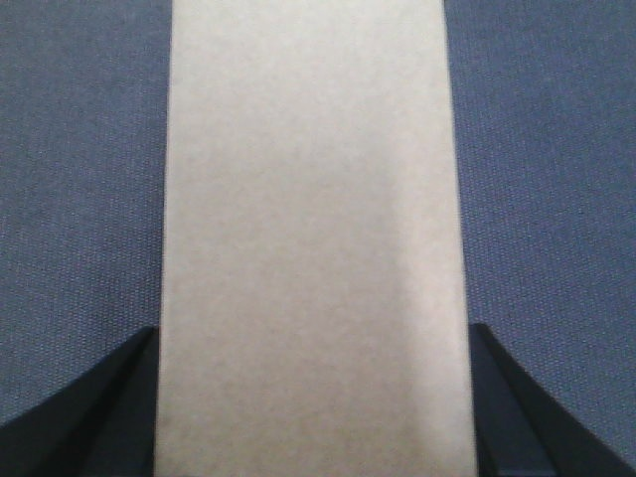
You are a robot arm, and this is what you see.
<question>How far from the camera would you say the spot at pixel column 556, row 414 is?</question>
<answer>approx. 0.083 metres</answer>
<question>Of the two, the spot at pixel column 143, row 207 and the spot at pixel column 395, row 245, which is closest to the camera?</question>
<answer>the spot at pixel column 395, row 245</answer>
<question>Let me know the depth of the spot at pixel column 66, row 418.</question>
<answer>approx. 0.076 metres</answer>
